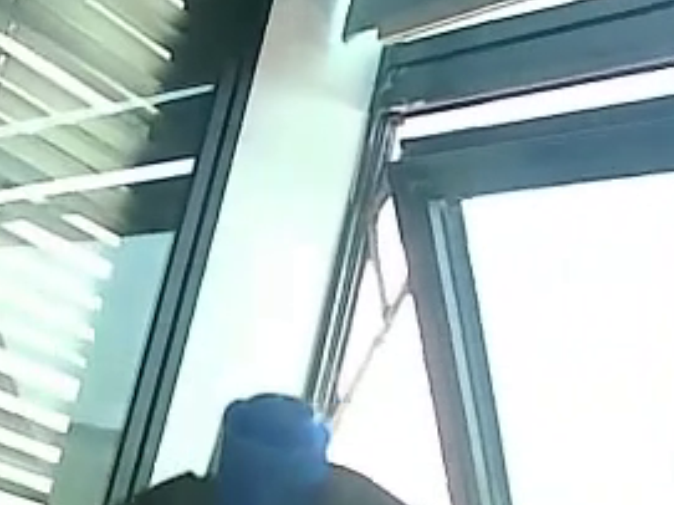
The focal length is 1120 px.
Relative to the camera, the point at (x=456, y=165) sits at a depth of 99.0cm.
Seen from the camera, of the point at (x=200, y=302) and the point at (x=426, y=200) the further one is the point at (x=426, y=200).
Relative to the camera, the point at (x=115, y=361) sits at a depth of 82.8cm.
